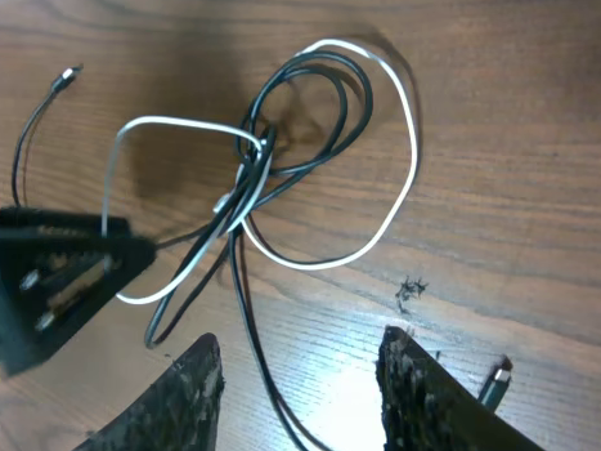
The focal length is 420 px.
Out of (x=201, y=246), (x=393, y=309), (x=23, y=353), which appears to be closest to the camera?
(x=23, y=353)

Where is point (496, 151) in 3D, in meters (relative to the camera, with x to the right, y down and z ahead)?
(0.110, -0.042, 0.238)

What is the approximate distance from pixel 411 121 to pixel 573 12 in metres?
0.097

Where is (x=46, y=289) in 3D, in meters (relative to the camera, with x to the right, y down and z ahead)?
(-0.123, 0.031, 0.197)

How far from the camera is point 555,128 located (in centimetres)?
22.5

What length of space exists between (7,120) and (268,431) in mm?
432

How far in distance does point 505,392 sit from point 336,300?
0.110 metres

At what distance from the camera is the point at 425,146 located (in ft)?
0.837

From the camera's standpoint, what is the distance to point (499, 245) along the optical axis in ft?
0.780

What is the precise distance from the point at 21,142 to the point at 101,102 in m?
0.131

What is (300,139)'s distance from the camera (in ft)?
0.958

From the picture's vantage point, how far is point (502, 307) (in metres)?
0.238

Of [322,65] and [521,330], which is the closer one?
[521,330]

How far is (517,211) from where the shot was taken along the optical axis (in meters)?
0.234

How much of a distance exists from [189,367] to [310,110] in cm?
23.9

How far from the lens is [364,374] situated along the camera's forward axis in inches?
10.77

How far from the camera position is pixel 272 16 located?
301 mm

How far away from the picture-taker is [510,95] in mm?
235

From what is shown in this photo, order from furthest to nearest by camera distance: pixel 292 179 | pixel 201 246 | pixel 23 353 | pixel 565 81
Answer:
pixel 201 246 → pixel 292 179 → pixel 565 81 → pixel 23 353

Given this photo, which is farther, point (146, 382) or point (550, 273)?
point (146, 382)

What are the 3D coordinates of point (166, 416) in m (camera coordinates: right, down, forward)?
(-0.020, 0.028, 0.061)

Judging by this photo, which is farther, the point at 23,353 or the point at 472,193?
the point at 472,193

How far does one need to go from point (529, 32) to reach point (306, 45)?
0.136m
